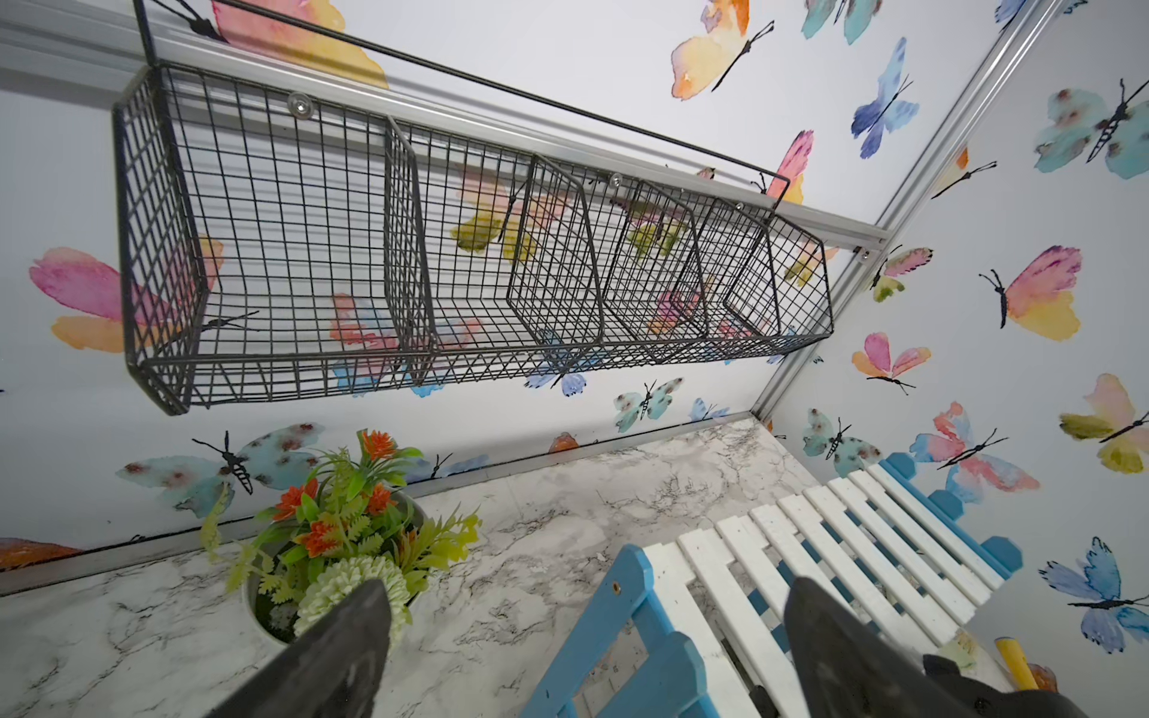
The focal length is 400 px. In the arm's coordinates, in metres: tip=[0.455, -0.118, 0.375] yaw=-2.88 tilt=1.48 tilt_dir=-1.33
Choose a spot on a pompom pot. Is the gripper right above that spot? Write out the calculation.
Pompom pot: at (409, 502)
Where the gripper would land: below the image
Error right in the image: about -0.087 m
Error up in the image: about 0.185 m
Image right, in the arm's axes = (cos(yaw), sin(yaw)) = (cos(-2.88), sin(-2.88)) = (-0.966, -0.259)
Image up, in the arm's axes = (-sin(yaw), cos(yaw)) = (0.259, -0.966)
Move = error right * image right + error up * image up = -0.087 * (-0.966, -0.259) + 0.185 * (0.259, -0.966) = (0.132, -0.156) m
Target = tip + move = (0.455, -0.118) + (0.132, -0.156) = (0.587, -0.274) m
Length of the move = sqrt(0.132^2 + (-0.156)^2) = 0.204 m
Lined up (within 0.02 m)? 0.204 >= 0.02, so no
